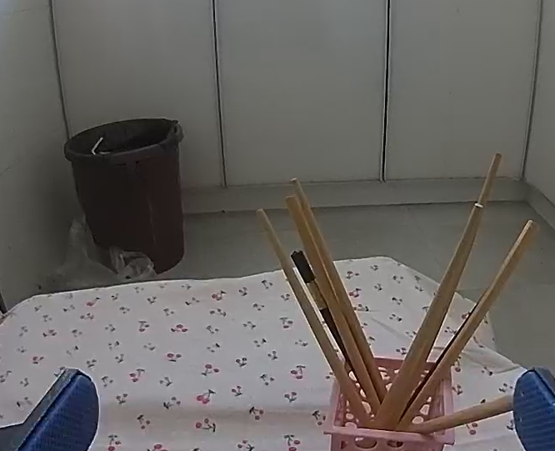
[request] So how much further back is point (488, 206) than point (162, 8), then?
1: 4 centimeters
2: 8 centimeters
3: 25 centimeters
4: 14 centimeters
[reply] 3
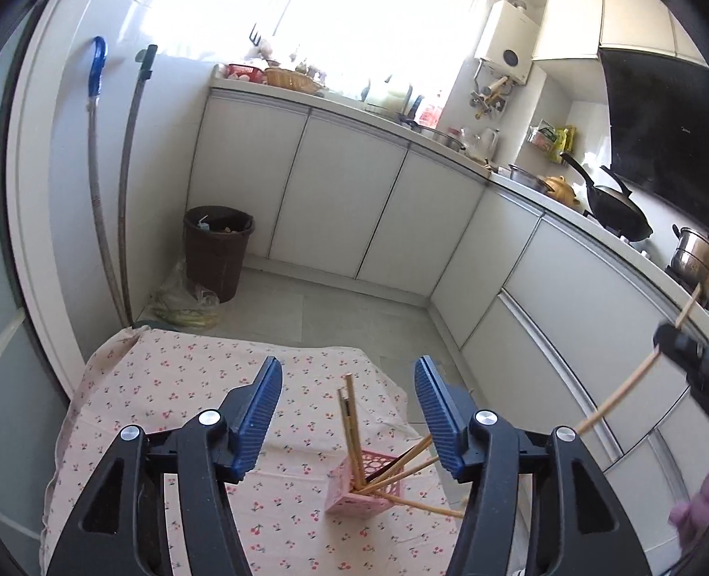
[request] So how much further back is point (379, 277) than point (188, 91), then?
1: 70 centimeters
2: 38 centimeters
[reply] 1
